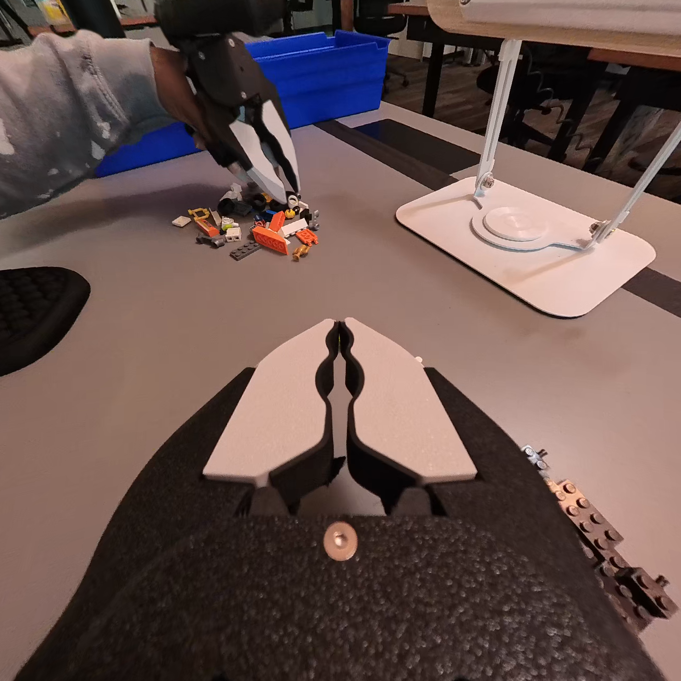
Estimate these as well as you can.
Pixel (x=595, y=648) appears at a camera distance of 3.9cm.
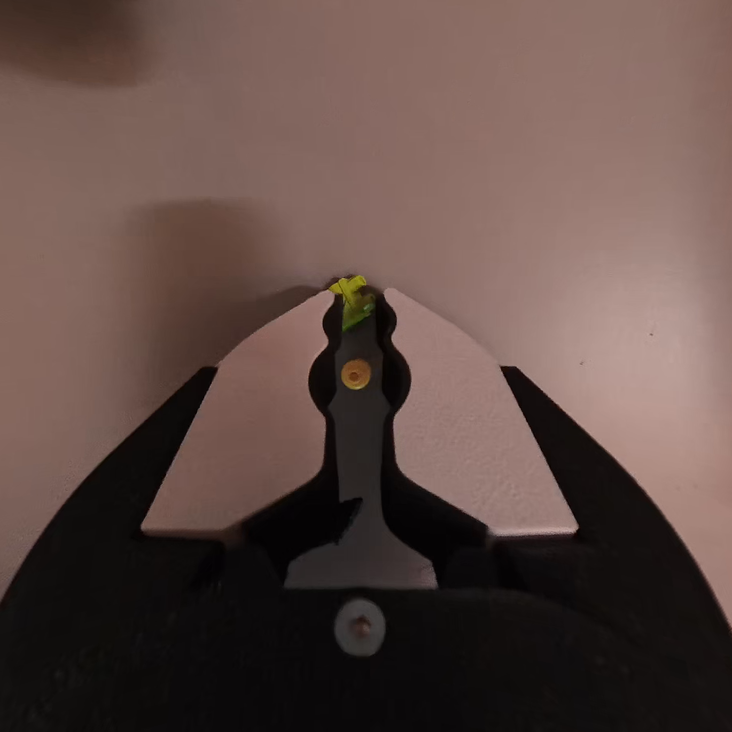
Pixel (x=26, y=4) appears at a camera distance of 15.4cm.
